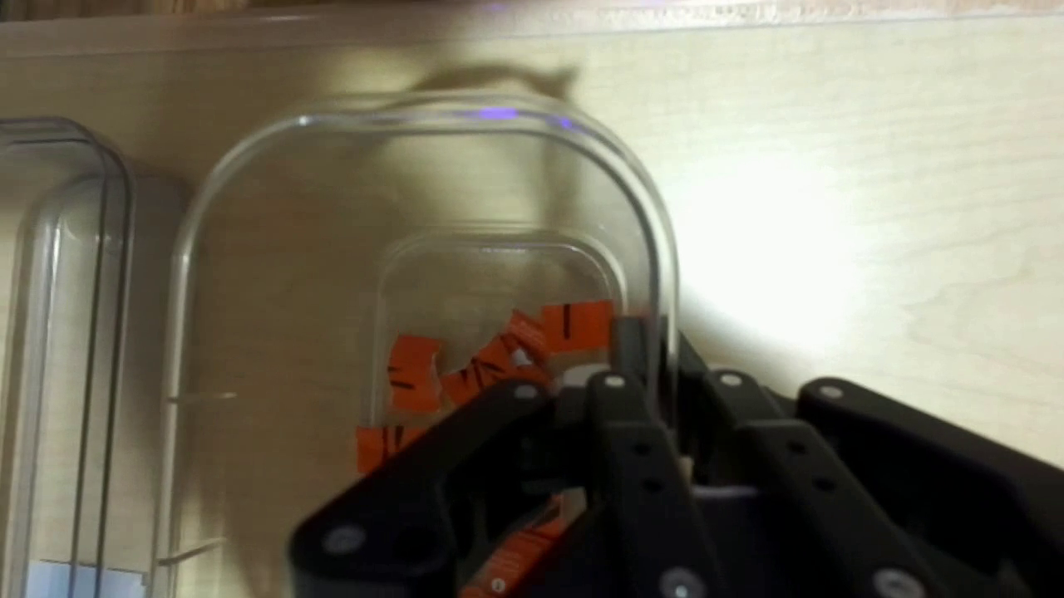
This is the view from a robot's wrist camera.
Operator: If the fingers spread to 3 centimetres, is the small orange-red packet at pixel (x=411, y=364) narrow enough for them? True or false?
Robot: true
Operator: For reaching the clr plastic container at pixel (x=408, y=214), does the small orange-red packet go up or down in the picture?
Robot: up
